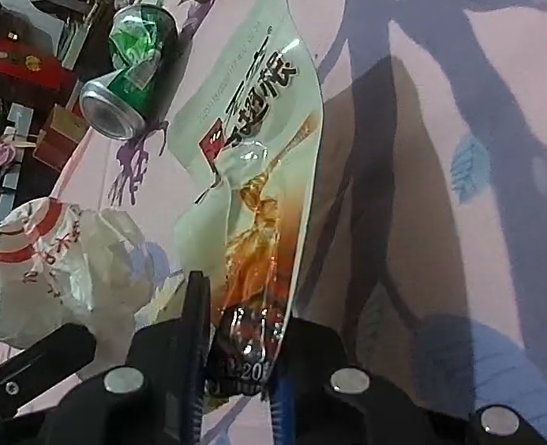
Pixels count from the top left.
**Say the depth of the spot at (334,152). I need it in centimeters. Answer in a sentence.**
The spot at (334,152) lies at roughly 17.1 centimeters from the camera.

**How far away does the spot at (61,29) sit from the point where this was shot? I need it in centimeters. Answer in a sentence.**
From the viewpoint of this photo, the spot at (61,29) is 221.9 centimeters away.

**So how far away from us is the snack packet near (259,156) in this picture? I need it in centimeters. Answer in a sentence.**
The snack packet near (259,156) appears at a camera distance of 12.8 centimeters.

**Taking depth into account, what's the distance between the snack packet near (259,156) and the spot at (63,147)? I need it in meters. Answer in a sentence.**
The spot at (63,147) lies at a distance from the snack packet near (259,156) of about 1.842 meters.

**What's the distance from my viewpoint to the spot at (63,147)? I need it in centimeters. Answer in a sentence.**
The spot at (63,147) lies at roughly 175.9 centimeters from the camera.

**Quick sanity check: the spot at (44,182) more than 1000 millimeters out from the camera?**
Yes.

